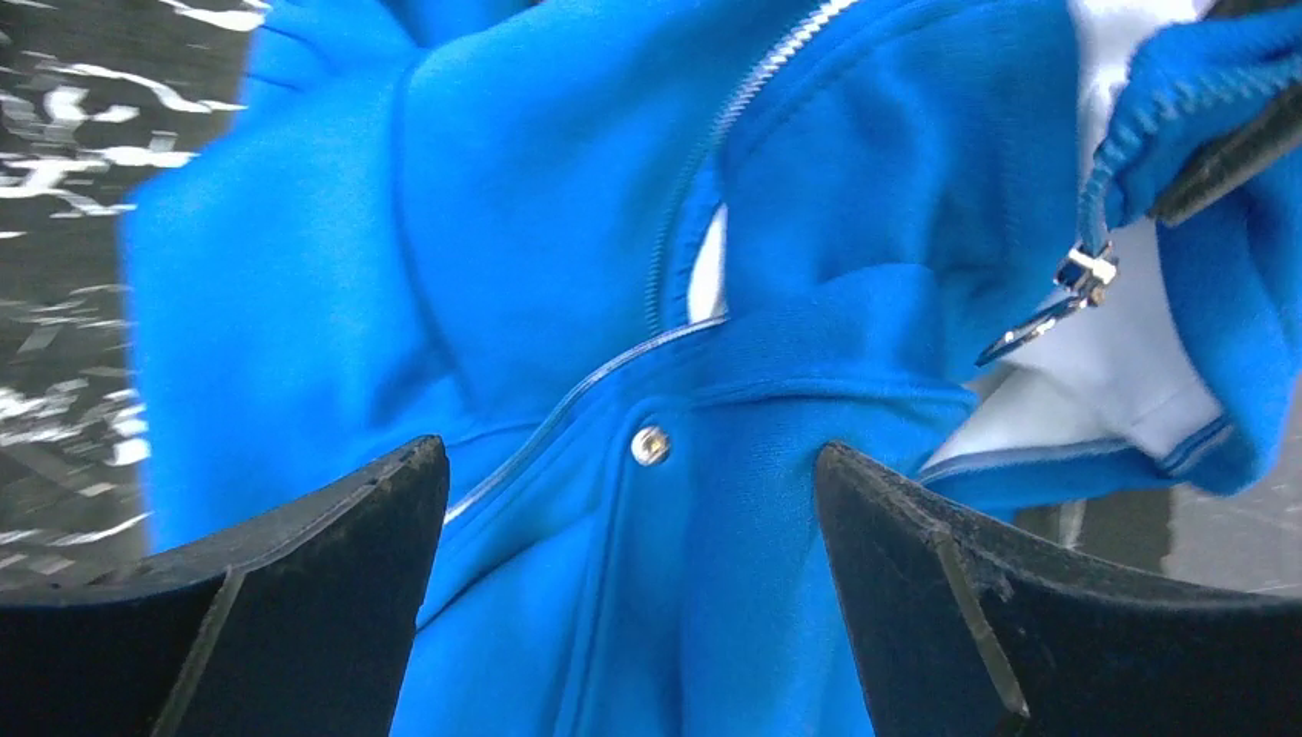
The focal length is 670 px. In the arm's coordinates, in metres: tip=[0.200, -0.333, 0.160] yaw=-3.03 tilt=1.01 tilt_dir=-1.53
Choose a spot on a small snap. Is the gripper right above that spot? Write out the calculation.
Small snap: pixel (648, 441)
Where the gripper would land: (601, 457)
Gap right in the image ≈ 0.017 m
Gap up in the image ≈ 0.005 m
Image right, in the arm's axes = (cos(yaw), sin(yaw)) = (cos(-3.03), sin(-3.03)) = (-0.994, -0.111)
Image up, in the arm's axes = (-sin(yaw), cos(yaw)) = (0.111, -0.994)
Move = gap right × image right + gap up × image up = 0.017 × (-0.994, -0.111) + 0.005 × (0.111, -0.994) = (-0.016, -0.007) m
Target = tip + move = (0.200, -0.333) + (-0.016, -0.007) = (0.184, -0.340) m
Length of the move = √((-0.016)² + (-0.007)²) = 0.017 m
Lined up (within 0.02 m)? 0.017 < 0.02, so yes
